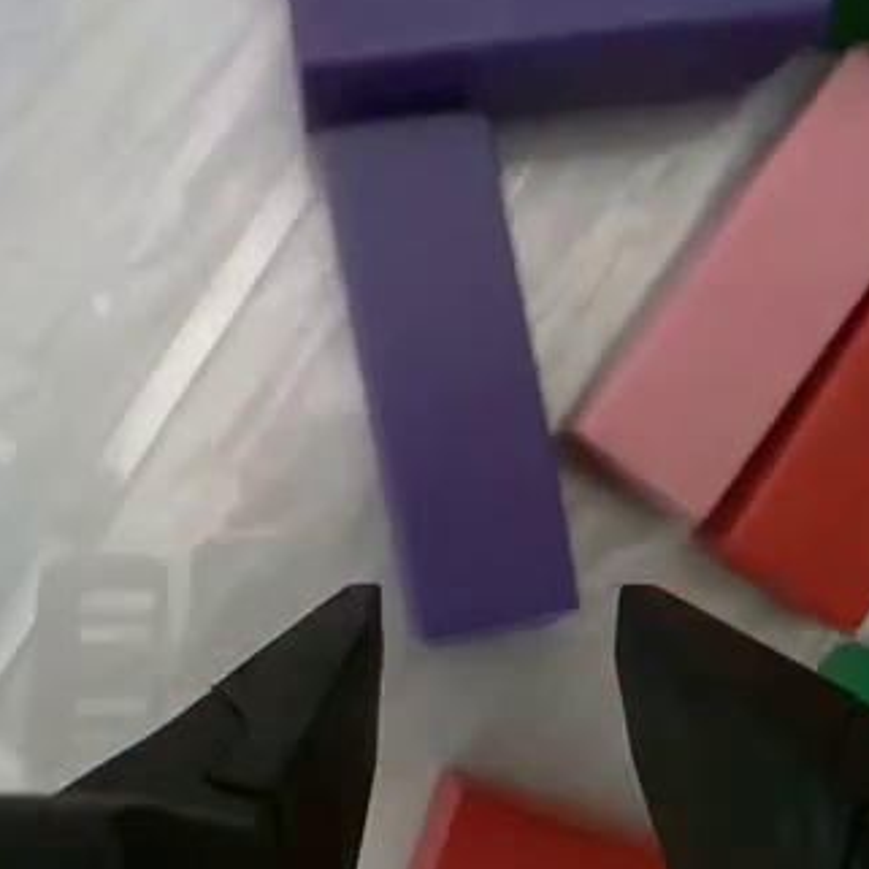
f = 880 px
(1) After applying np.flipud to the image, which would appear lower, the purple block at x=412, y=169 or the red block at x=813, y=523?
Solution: The purple block.
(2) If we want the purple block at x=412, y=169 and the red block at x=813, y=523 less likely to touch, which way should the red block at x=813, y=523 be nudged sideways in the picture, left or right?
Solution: Right.
